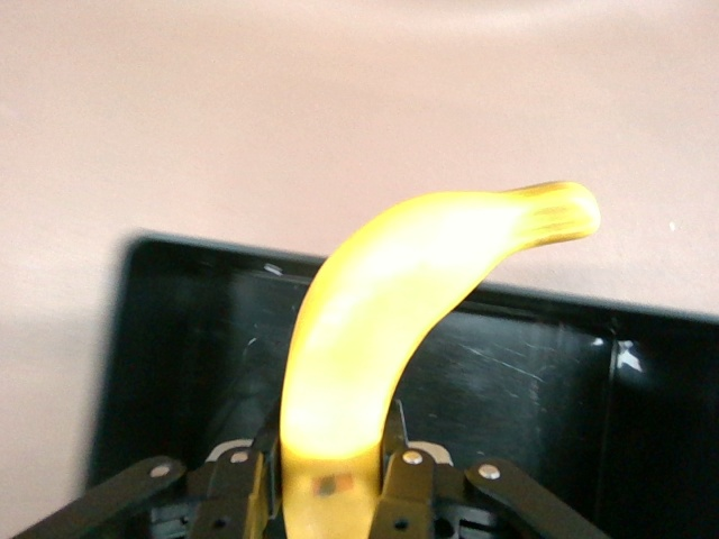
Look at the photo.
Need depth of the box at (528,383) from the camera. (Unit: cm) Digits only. 30.7
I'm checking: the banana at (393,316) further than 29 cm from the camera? no
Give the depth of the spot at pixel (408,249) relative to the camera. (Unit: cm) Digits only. 11.9
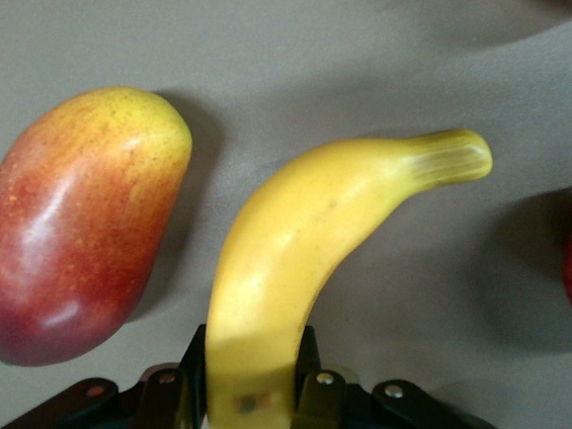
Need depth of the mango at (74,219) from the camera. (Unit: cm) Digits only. 12.6
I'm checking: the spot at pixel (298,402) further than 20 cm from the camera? no
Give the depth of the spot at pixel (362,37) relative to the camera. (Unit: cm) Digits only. 15.3
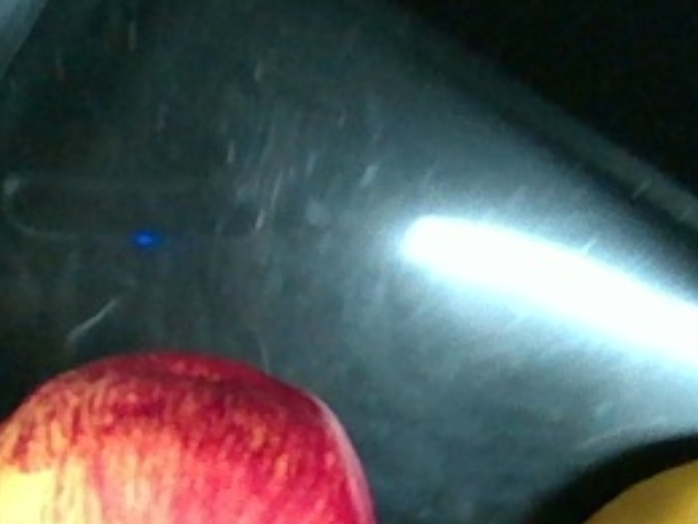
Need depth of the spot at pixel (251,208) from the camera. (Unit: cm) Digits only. 23.4
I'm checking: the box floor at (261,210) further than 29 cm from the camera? no
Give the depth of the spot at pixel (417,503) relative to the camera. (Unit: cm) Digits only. 24.5
